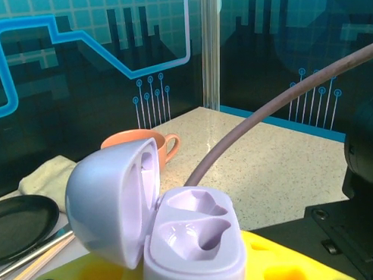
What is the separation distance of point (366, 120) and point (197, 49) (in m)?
0.771

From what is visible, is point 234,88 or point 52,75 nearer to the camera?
point 52,75

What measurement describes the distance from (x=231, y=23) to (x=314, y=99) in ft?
0.995

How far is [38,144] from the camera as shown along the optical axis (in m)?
0.579

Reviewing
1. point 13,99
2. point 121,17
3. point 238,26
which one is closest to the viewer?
point 13,99

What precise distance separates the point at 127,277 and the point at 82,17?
0.611 m

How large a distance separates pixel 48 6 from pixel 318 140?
616 mm

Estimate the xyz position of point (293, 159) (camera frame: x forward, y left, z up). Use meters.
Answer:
(0.605, -0.221, -0.039)

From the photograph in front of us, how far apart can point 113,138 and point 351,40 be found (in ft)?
1.789

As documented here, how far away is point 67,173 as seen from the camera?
1.768 feet

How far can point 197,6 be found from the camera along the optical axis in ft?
2.651

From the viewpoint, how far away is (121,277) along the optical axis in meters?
0.070

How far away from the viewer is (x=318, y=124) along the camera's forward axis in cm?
74.8

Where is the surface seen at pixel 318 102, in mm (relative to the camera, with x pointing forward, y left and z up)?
(727, -329, 94)

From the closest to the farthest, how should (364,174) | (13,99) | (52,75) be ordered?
(364,174)
(13,99)
(52,75)

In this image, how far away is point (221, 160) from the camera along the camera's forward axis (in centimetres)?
61.6

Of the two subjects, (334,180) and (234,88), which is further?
(234,88)

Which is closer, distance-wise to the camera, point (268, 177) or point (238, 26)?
point (268, 177)

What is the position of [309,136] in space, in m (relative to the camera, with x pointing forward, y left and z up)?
(0.690, -0.290, 0.007)

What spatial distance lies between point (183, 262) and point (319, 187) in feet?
1.684

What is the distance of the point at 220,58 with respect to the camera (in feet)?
2.874

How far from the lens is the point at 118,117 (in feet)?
2.323

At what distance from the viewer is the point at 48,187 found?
51.4 centimetres
